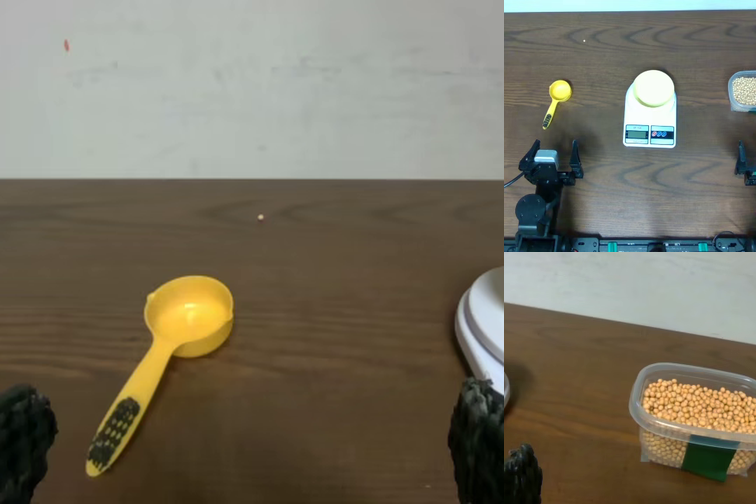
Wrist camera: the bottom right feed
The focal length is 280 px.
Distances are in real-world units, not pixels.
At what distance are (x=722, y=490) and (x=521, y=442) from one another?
21.9cm

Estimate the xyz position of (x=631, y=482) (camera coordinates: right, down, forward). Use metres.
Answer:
(0.002, 0.104, 0.282)

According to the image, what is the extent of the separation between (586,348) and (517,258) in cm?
24.4

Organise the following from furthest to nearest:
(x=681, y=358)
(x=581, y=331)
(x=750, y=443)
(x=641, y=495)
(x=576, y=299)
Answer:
(x=576, y=299) → (x=581, y=331) → (x=681, y=358) → (x=641, y=495) → (x=750, y=443)

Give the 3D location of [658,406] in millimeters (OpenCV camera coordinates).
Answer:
(31, 30, 298)

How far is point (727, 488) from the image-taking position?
0.910 feet

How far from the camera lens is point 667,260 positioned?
53.9 centimetres

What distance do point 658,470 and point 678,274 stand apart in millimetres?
402

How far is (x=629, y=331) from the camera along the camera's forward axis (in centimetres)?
58.0

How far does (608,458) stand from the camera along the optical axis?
1.010ft

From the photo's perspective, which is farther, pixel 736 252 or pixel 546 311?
pixel 546 311

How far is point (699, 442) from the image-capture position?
247 millimetres

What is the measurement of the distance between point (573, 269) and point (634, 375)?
277 mm

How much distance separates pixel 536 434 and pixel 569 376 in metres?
0.120

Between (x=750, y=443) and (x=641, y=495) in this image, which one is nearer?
(x=750, y=443)

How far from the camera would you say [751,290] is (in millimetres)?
540

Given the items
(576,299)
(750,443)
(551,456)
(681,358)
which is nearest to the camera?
(750,443)

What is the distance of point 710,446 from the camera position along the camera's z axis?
254 mm

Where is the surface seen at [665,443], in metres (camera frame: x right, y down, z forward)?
(0.035, 0.063, 0.271)

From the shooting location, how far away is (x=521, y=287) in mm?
614

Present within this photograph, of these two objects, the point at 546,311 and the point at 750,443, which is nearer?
the point at 750,443

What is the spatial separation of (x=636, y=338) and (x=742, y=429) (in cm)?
32.5

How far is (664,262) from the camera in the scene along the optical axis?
0.541 meters
